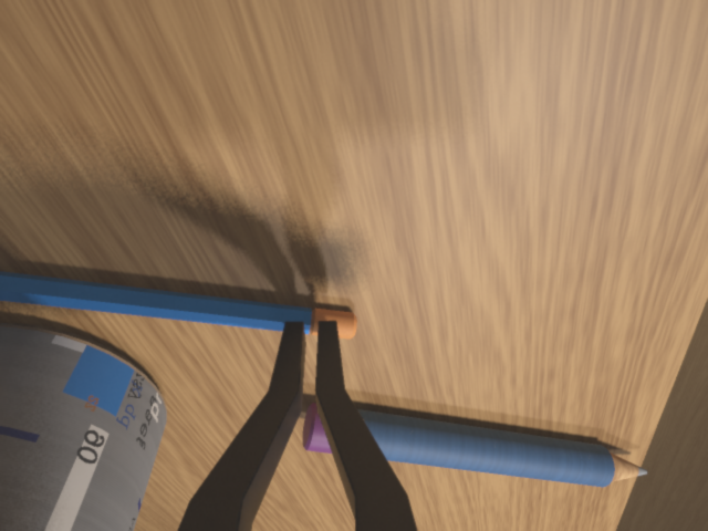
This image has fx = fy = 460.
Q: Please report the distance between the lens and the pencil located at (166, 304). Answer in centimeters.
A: Roughly 12.0 centimeters from the viewpoint.
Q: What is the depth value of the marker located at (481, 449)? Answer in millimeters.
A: Depth: 163 millimeters.
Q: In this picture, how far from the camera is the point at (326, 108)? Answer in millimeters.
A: Close to 94 millimeters.
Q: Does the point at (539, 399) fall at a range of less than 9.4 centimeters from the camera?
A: no
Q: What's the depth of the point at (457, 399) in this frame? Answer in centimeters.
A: The depth is 16.4 centimeters.
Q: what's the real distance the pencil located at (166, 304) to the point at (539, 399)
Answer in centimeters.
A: I'd say 12.9 centimeters.
